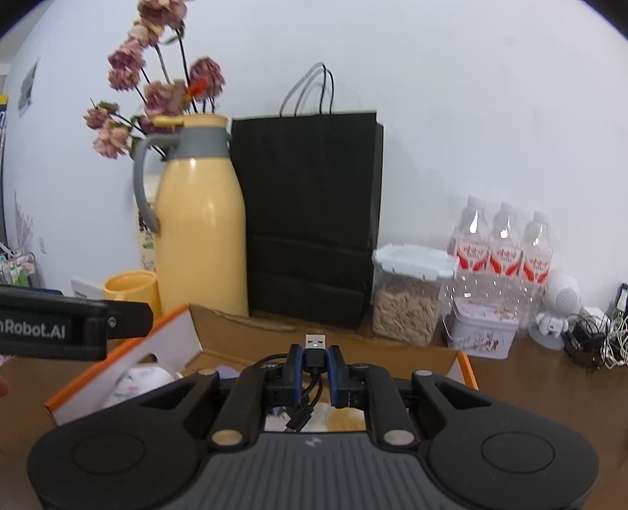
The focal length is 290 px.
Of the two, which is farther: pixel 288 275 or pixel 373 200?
pixel 288 275

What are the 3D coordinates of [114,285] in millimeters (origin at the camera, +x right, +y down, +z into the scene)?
(-328, 4, 400)

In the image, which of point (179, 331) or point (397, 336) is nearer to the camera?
point (179, 331)

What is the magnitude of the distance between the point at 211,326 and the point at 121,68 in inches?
17.84

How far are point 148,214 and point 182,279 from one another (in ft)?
0.329

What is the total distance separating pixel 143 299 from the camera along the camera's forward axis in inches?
14.85

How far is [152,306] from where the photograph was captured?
0.394 m

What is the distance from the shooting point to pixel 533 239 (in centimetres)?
39.4

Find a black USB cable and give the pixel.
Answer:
(315,345)

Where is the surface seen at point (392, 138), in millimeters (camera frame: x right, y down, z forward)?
(136, -253, 454)

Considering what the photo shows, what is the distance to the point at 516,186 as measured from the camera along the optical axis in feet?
1.322

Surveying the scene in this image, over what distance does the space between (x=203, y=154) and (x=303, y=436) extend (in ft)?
1.216

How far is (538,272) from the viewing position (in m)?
0.385

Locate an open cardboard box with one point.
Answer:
(236, 334)

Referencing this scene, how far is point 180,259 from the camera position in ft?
1.169

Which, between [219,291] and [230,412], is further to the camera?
[219,291]

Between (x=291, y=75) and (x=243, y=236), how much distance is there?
347mm

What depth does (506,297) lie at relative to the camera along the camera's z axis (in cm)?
42.1

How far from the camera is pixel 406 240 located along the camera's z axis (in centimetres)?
50.6
